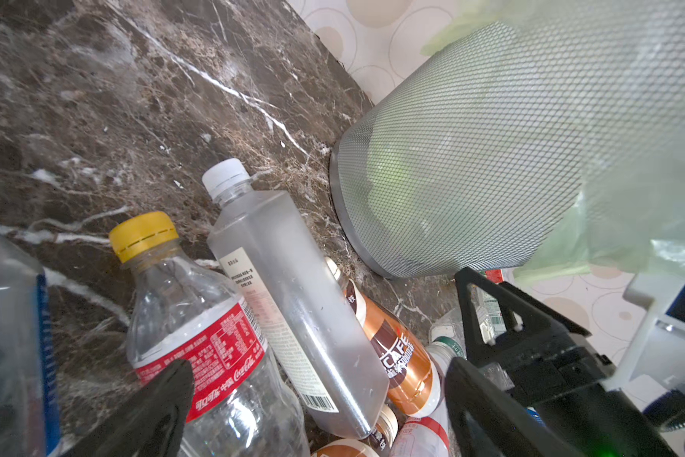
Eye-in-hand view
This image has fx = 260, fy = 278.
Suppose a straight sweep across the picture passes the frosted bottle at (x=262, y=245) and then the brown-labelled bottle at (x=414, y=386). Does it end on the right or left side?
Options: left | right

right

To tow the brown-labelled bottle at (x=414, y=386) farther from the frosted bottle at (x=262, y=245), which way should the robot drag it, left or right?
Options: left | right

right

